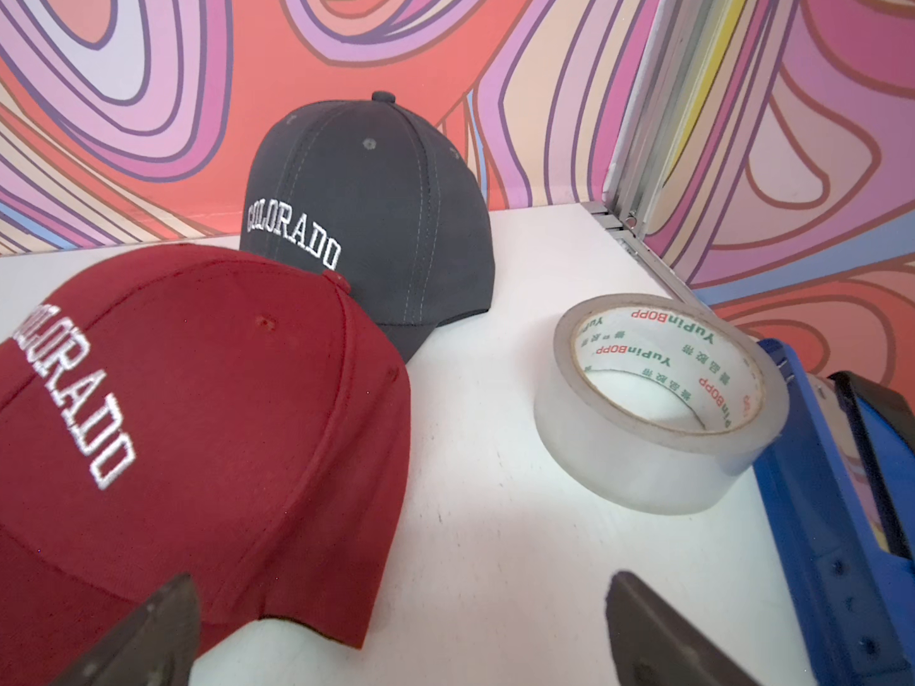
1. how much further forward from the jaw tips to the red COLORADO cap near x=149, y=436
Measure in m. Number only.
0.052
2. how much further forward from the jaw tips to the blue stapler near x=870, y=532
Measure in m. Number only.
0.053
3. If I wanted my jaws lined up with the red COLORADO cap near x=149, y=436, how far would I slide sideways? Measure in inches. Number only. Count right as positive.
-3.4
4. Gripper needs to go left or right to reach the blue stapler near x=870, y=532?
right
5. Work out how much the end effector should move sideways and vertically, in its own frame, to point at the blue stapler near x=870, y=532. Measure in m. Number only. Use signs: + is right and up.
0.173, -0.039
